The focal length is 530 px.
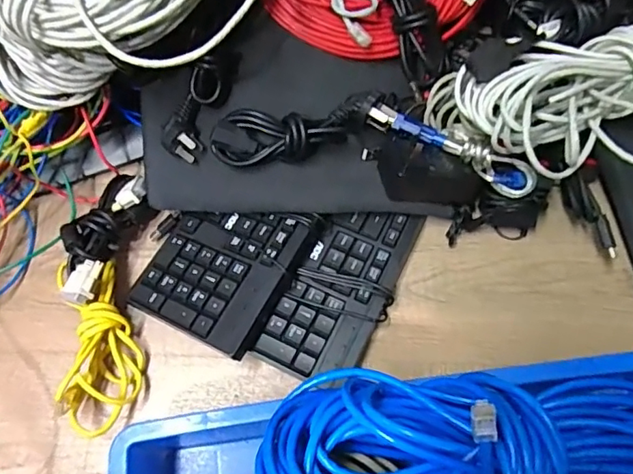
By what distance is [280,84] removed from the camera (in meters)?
0.500

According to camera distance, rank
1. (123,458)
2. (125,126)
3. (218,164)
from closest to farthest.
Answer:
(123,458) < (218,164) < (125,126)

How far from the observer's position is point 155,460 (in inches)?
17.13

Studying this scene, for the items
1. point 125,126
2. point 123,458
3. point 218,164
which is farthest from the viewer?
point 125,126

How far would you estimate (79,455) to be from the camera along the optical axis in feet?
1.514

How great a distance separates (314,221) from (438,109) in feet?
0.519

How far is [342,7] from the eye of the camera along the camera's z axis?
0.498m

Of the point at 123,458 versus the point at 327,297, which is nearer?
the point at 123,458

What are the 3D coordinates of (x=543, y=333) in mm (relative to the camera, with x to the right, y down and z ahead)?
(204, 87, 481)

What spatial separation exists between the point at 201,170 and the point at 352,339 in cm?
21.1

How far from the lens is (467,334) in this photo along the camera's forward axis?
1.606 feet

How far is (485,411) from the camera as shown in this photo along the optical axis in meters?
0.276

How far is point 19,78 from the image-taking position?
0.485 metres

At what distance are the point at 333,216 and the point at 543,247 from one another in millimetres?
208

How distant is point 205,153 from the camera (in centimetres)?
49.8

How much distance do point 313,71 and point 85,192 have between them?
0.272 m

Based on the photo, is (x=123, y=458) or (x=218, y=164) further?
(x=218, y=164)

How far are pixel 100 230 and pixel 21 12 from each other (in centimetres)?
19.3

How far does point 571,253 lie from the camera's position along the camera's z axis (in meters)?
0.519

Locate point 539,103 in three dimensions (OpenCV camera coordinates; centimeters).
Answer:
(18.3, -11.0, 43.9)

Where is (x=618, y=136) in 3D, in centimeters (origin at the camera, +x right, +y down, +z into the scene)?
(28.4, -9.5, 50.5)

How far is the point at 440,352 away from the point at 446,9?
1.067 ft
